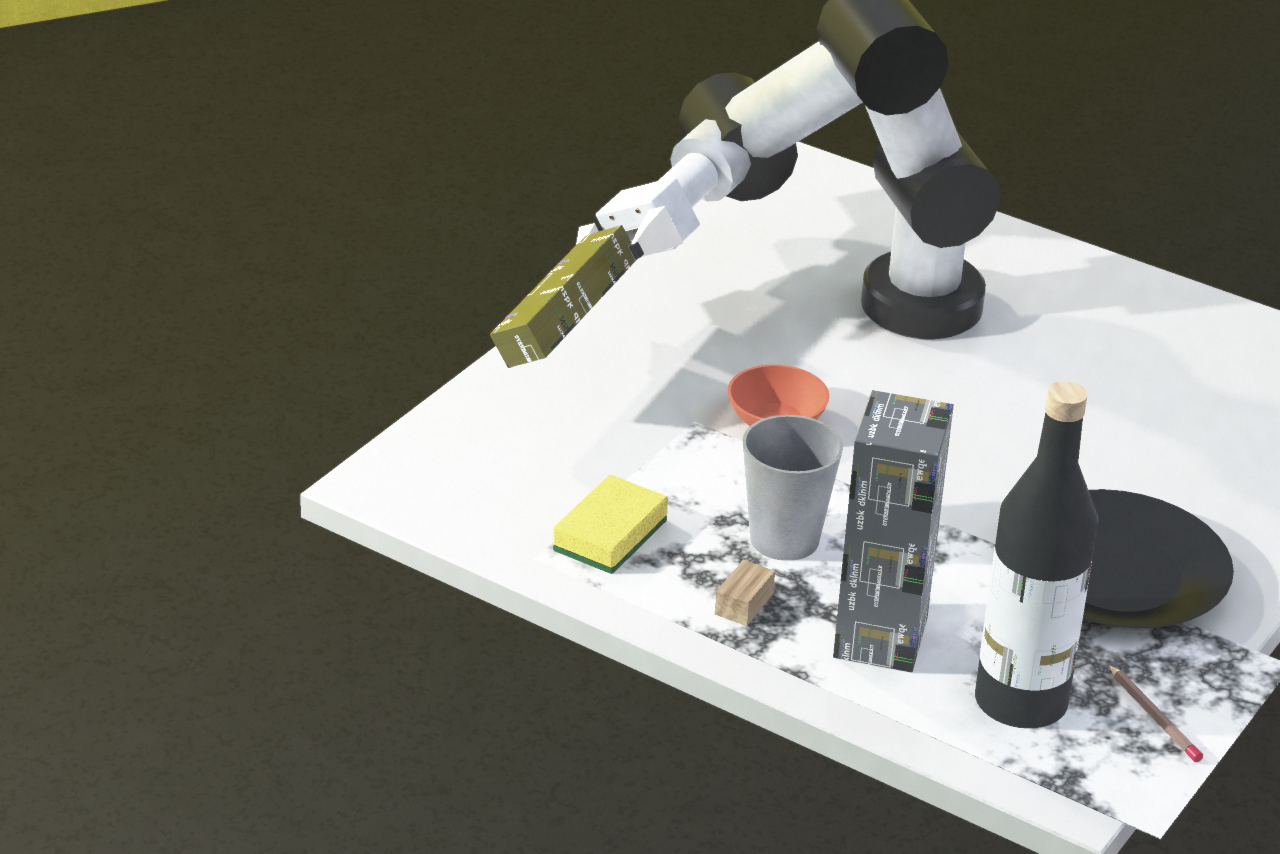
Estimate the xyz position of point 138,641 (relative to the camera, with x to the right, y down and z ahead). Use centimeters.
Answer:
(-64.8, 27.7, 373.4)

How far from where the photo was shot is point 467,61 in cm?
506.0

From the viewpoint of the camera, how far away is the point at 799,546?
2474 mm

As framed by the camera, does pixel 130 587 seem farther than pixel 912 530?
Yes

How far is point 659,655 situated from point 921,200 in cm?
56.2

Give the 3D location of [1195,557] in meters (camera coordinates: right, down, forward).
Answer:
(0.479, 0.113, 2.492)

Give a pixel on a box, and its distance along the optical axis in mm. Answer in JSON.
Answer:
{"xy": [563, 297], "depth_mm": 2593}

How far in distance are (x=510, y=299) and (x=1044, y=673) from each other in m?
2.248

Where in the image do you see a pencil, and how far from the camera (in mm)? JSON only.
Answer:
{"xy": [1157, 715], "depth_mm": 2323}

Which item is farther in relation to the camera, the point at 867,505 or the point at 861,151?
the point at 861,151

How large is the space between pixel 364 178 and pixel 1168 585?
2482 millimetres

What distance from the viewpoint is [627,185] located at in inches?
186.28

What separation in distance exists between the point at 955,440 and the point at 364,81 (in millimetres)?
2540

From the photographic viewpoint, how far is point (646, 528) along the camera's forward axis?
2.488m

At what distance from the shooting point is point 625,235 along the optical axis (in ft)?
8.812

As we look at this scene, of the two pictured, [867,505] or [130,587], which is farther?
[130,587]

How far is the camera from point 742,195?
2.821 metres

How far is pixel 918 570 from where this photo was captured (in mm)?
2306

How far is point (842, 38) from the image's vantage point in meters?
2.611
